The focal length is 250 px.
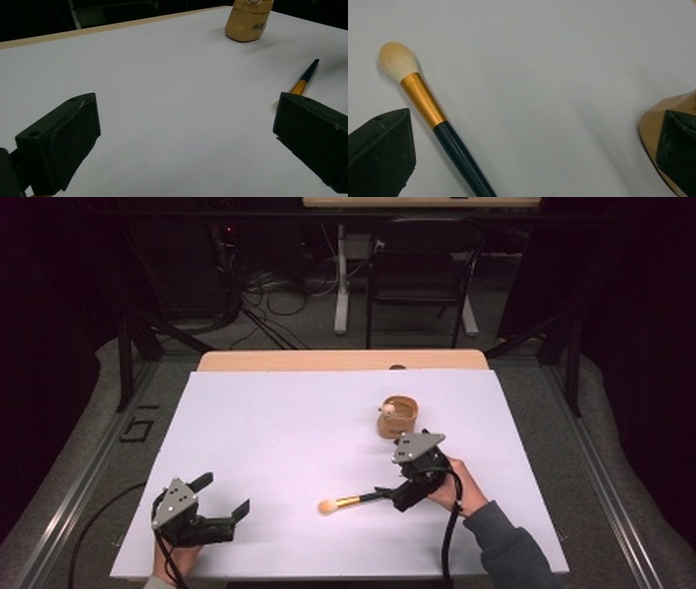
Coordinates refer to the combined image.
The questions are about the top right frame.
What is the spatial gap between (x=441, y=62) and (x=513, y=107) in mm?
71

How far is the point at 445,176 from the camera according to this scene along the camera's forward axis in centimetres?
16.3

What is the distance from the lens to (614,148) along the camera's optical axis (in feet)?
0.664

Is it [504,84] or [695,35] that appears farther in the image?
[695,35]

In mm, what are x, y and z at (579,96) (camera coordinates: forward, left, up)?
(221, -50, 2)

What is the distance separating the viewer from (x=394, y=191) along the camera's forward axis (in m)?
0.072

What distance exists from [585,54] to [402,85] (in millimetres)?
168

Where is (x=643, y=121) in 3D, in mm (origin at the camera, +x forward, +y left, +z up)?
(205, -98, -19)

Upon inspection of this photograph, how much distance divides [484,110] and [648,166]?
0.137m

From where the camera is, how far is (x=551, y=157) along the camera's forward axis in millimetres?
187

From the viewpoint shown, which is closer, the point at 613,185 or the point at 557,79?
the point at 613,185

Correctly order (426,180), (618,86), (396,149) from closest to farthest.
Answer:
(396,149) → (426,180) → (618,86)

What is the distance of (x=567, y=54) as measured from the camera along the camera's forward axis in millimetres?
243

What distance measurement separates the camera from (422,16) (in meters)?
0.227

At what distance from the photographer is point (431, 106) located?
0.171 metres

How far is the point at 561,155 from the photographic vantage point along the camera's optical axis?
0.189 metres

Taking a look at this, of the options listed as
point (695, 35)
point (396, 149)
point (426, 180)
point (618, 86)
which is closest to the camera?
point (396, 149)

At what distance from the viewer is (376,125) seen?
7.1 centimetres

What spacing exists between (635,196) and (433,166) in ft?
0.481

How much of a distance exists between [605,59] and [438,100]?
16.4 centimetres

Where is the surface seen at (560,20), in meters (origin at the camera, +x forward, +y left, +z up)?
(0.266, -0.040, 0.082)

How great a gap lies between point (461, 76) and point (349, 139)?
0.144 metres

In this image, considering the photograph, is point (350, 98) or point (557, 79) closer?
point (350, 98)
